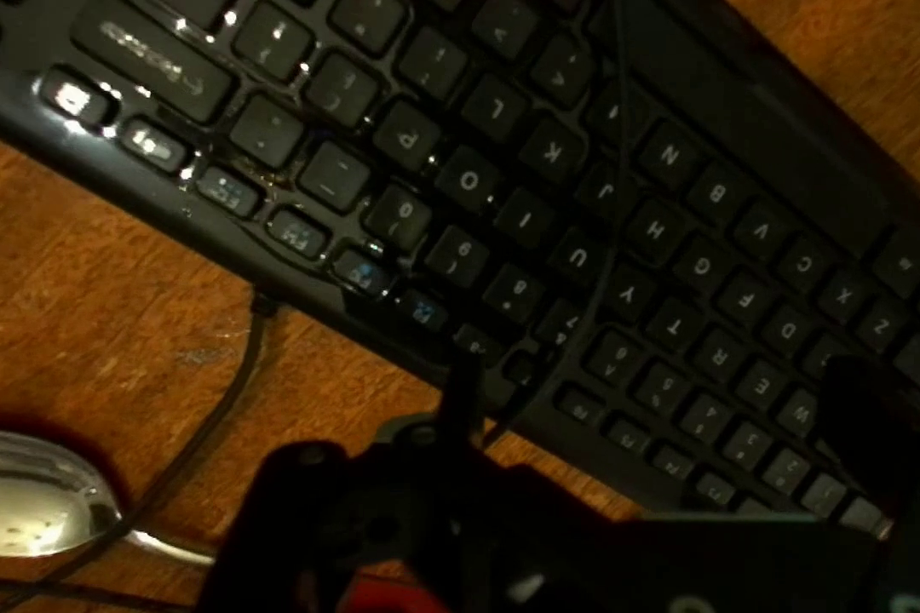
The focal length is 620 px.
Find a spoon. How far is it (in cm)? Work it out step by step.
Position in the image: (40, 493)
Edge pixels: (51, 443), (51, 554)
Apparent size = 554 − 443 = 111 px
Physical size ≈ 3.4 cm
Depth = focal length × physical size / apparent size = 620 × 3.4 / 111 = 19.0 cm
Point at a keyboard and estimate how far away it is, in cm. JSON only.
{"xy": [731, 340], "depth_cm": 19.4}
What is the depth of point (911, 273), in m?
0.201
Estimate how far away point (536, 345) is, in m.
0.185
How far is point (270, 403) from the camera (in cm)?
20.0
